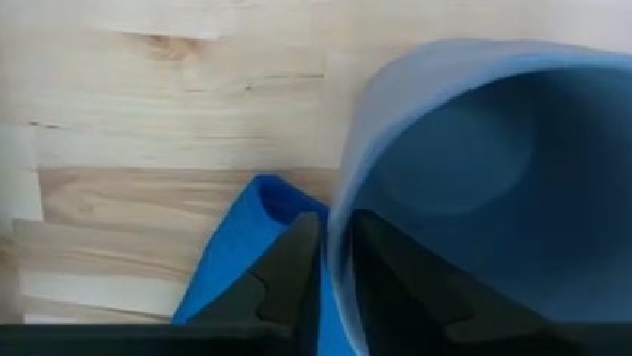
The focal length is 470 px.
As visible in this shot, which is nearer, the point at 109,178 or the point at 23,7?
the point at 23,7

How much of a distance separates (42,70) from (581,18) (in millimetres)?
209

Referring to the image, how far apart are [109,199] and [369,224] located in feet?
0.493

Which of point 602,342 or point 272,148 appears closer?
point 602,342

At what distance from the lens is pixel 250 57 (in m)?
0.180

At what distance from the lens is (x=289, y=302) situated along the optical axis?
0.065 m

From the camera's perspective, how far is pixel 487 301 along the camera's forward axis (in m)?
0.066

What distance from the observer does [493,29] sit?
0.569 ft

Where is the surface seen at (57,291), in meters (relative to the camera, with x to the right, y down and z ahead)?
(-0.128, 0.056, 0.229)

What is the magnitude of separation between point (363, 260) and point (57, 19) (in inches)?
6.26

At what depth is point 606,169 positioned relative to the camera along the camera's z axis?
0.134 m

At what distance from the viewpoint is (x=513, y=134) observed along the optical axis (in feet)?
0.545

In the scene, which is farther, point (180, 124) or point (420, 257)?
point (180, 124)

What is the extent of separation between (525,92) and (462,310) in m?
0.116

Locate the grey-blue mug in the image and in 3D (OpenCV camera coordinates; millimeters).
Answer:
(547, 198), at (75, 6, 157)

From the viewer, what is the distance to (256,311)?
6.2 centimetres

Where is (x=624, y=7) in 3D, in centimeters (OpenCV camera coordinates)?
(11.0, -6.1, 17.0)

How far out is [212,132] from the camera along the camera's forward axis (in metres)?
0.192
